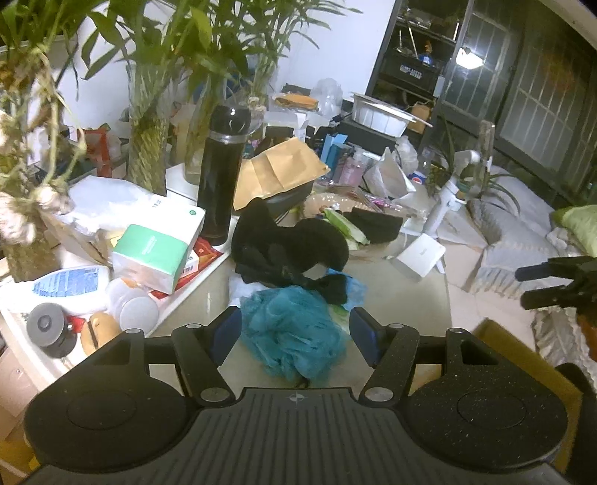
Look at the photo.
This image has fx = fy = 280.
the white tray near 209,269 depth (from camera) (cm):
41.7
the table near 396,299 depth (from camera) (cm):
50.7
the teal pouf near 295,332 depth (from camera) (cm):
28.1
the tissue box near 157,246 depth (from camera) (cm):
32.0
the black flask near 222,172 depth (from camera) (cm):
41.3
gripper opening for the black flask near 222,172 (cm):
6.3
